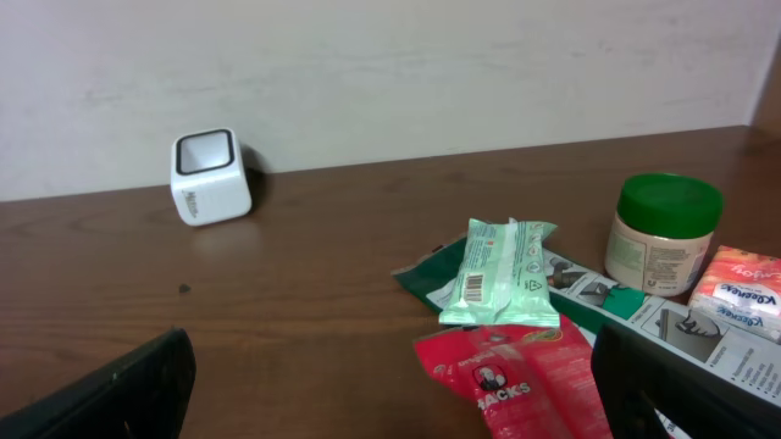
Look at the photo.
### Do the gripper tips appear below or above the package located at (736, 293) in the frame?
Below.

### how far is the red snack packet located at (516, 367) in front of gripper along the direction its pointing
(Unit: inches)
3.9 inches.

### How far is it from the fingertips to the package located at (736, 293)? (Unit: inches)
12.1 inches.

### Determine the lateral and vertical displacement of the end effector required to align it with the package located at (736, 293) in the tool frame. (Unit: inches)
Right 9.7 inches, down 3.6 inches.

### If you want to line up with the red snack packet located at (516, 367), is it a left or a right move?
Right.

